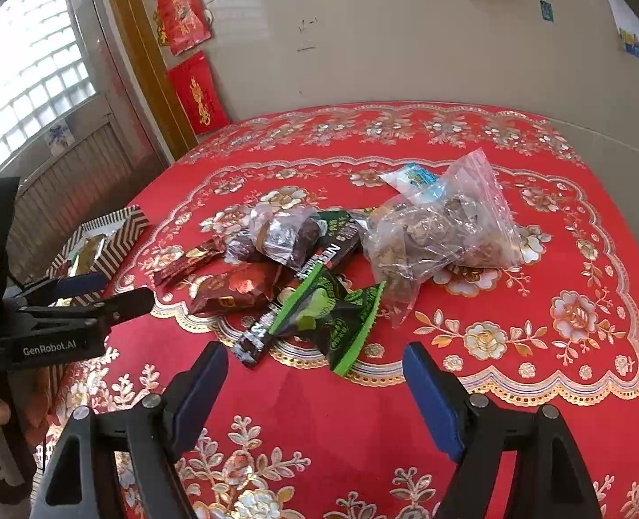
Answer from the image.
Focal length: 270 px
<question>Between the surface at column 133, row 343 and the surface at column 119, row 455, which is further from where the shot was taken?
[A] the surface at column 119, row 455 [B] the surface at column 133, row 343</question>
<answer>B</answer>
<question>Tell me the distance from the camera to the surface at column 379, row 243.
[A] 334 millimeters [B] 168 millimeters [C] 664 millimeters</question>
<answer>B</answer>
<question>Find the depth of the surface at column 313, row 102.
[A] 317 millimeters [B] 1128 millimeters [C] 598 millimeters [D] 168 millimeters</question>
<answer>C</answer>
<question>Depth-wise, which is further back, the surface at column 258, row 165 or the surface at column 220, row 424?
[A] the surface at column 220, row 424 [B] the surface at column 258, row 165</question>
<answer>B</answer>
<question>Tell me how far into the scene the surface at column 400, row 184 sits, measured from the camera.
[A] 260 millimeters [B] 167 millimeters</question>
<answer>A</answer>
